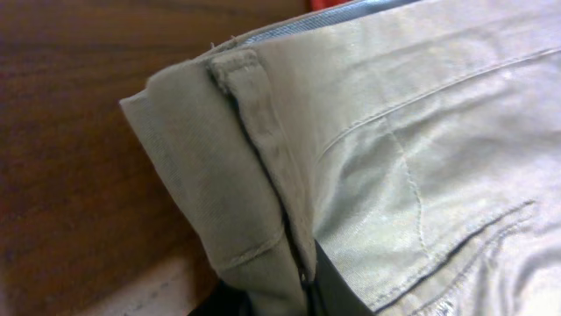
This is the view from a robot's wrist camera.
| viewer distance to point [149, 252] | 9.3 cm |
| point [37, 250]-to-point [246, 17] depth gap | 3.1 cm |
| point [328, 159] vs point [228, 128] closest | Point [228, 128] |
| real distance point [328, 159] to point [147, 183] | 6.7 cm |
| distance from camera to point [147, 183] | 9.2 cm |
